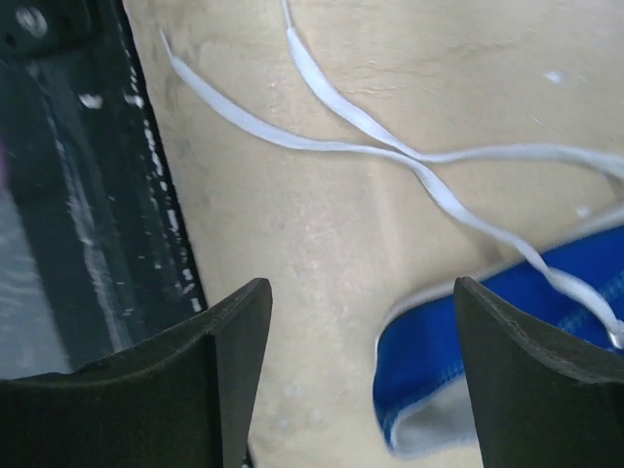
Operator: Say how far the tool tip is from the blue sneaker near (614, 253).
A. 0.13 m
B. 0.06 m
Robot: A
